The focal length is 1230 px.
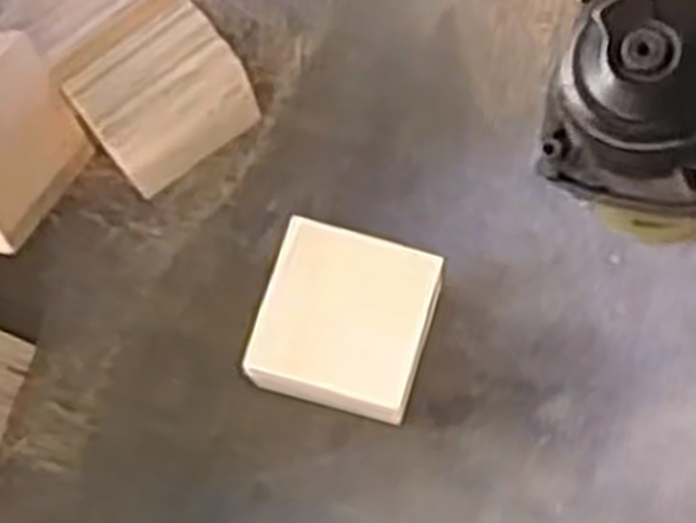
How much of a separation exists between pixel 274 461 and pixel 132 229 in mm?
179

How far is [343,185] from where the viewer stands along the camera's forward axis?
2.636 ft

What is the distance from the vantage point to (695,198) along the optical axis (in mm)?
513

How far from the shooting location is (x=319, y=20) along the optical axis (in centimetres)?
83.2

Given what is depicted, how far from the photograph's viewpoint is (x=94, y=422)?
0.79 metres

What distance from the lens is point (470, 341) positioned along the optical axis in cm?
78.0

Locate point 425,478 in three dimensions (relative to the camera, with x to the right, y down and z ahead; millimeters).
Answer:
(48, 134, 762)

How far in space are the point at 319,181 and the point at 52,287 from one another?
0.18 meters

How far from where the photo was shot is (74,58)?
744 millimetres

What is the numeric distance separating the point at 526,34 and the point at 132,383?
1.137ft

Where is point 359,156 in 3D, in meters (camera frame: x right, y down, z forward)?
(0.008, -0.069, 0.811)

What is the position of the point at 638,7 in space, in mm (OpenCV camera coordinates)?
(117, -102, 488)

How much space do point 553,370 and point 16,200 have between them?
1.114ft

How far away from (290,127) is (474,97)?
4.95 inches

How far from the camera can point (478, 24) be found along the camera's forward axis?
2.731ft

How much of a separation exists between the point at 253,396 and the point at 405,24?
26.9cm

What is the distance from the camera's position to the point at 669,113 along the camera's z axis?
18.89 inches

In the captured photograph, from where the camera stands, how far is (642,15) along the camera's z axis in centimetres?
48.7
